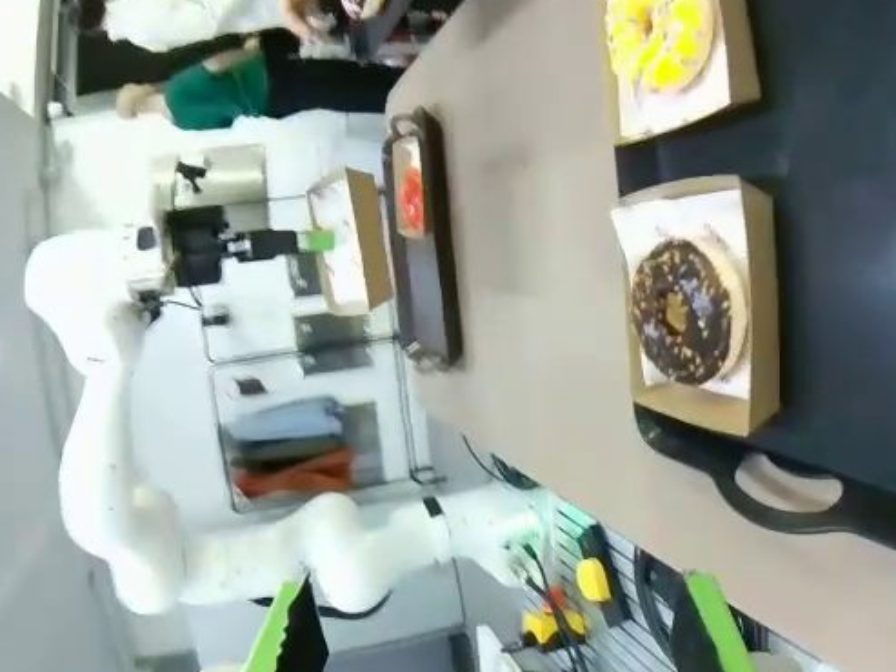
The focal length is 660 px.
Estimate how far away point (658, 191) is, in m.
0.389
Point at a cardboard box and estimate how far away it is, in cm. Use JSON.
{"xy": [727, 84], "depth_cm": 31.4}
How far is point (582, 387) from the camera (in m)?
0.606
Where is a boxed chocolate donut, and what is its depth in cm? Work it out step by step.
Position in the image: (695, 238)
Endpoints: (690, 180), (707, 427)
Size in pixels = √((707 − 690)² + (427 − 180)²) = 248 px
True size ≈ 14.7 cm
Depth = focal length × true size / size in pixels = 660 × 14.7 / 248 = 39.1 cm
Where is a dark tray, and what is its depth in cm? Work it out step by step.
Position in the image: (426, 258)
Endpoints: (408, 114), (434, 369)
Size in pixels = √((434 − 408)² + (369 − 114)²) = 256 px
True size ≈ 39.8 cm
Depth = focal length × true size / size in pixels = 660 × 39.8 / 256 = 102.6 cm
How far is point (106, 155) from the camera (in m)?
3.647
